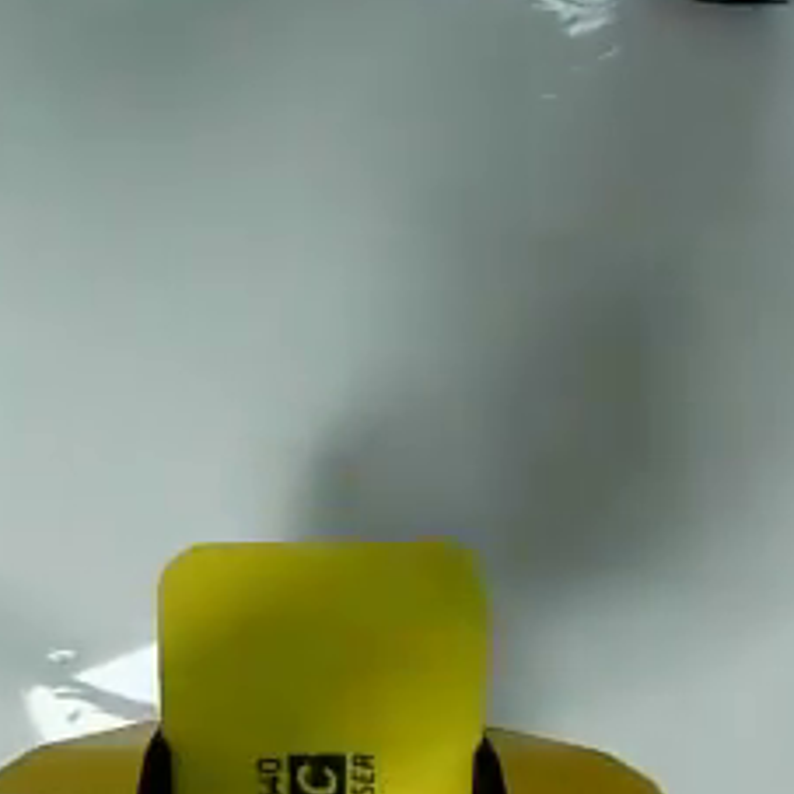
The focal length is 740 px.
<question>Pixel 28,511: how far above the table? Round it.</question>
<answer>About 0 centimeters.</answer>
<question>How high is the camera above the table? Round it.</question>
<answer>About 19 centimeters.</answer>
